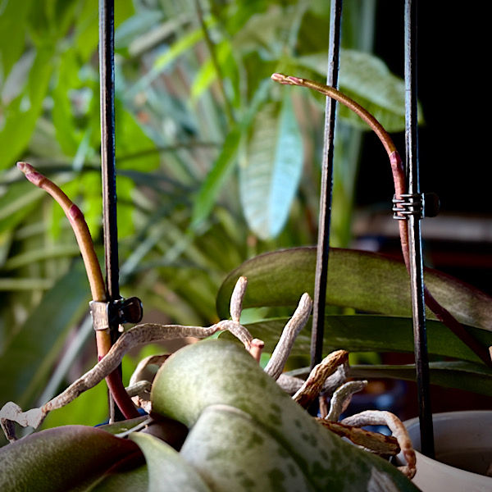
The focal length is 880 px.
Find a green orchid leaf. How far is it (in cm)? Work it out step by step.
Pixel: (257, 425)
Edge pixels: (158, 371), (414, 489)
Span in pixels = √((414 − 158)² + (489 − 371)²) = 282 px
True span ≈ 11.4 cm
Depth = focal length × true span / span in pixels = 880 × 11.4 / 282 = 35.6 cm
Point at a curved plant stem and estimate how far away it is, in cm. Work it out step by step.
Pixel: (91, 275)
Edge pixels: (25, 162), (133, 416)
Span in pixels = √((133 − 25)² + (416 − 162)²) = 276 px
True span ≈ 13.2 cm
Depth = focal length × true span / span in pixels = 880 × 13.2 / 276 = 42.1 cm
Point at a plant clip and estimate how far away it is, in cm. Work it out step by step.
Pixel: (116, 312)
Edge pixels: (91, 316), (143, 308)
Span in pixels = √((143 − 91)² + (316 − 308)²) = 53 px
True span ≈ 2.6 cm
Depth = focal length × true span / span in pixels = 880 × 2.6 / 53 = 43.2 cm
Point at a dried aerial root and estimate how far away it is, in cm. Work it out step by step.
Pixel: (289, 337)
Edge pixels: (271, 375), (308, 295)
Span in pixels = √((308 − 271)² + (375 − 295)²) = 88 px
True span ≈ 4.2 cm
Depth = focal length × true span / span in pixels = 880 × 4.2 / 88 = 42.0 cm
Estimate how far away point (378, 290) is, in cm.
52.5
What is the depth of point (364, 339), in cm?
52.2
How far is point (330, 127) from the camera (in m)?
0.489
